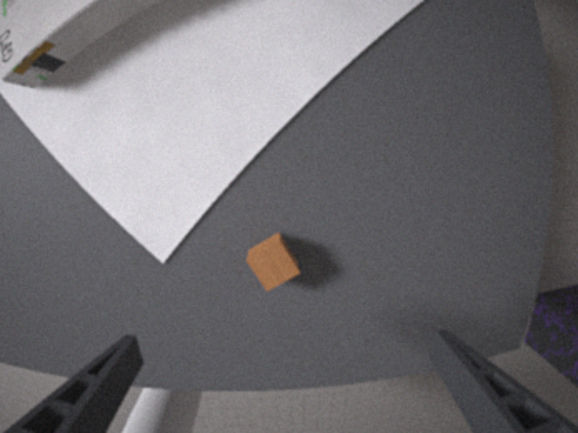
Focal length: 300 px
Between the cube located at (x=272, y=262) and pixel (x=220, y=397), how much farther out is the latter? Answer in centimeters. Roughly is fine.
~72 centimetres
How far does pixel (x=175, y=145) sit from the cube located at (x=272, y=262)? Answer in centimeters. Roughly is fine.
~9 centimetres
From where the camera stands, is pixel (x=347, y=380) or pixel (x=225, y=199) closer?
Pixel (x=225, y=199)
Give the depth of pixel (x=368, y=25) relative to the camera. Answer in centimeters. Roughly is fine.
~16 centimetres
